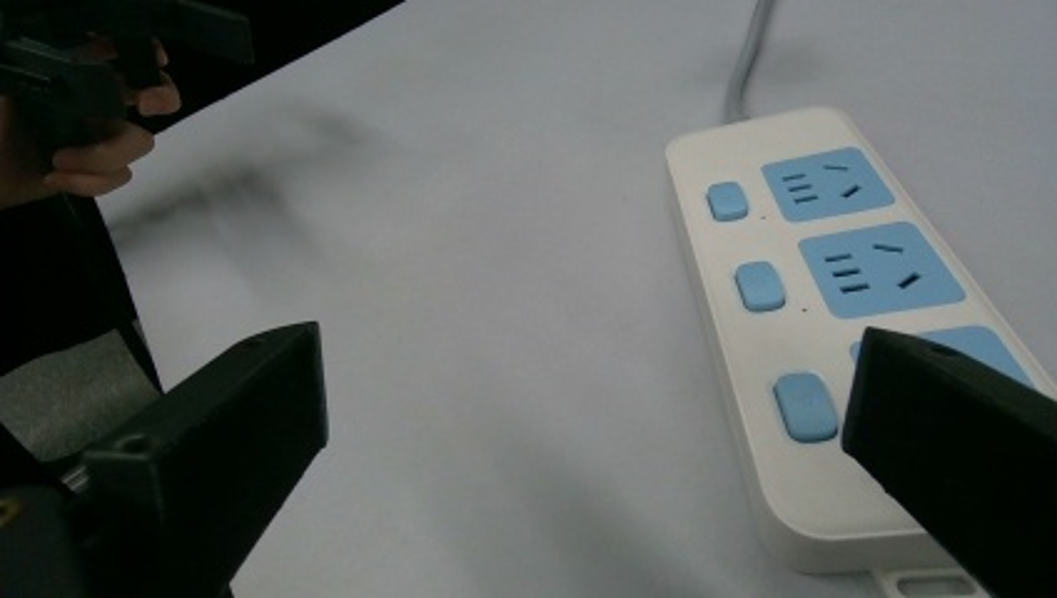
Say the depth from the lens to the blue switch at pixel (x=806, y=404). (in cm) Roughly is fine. 14 centimeters
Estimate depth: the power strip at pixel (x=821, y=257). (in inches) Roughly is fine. 7 inches
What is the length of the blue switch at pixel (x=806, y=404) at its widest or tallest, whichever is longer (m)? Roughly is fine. 0.02 meters
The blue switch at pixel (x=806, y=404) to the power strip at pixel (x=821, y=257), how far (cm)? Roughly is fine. 5 centimeters
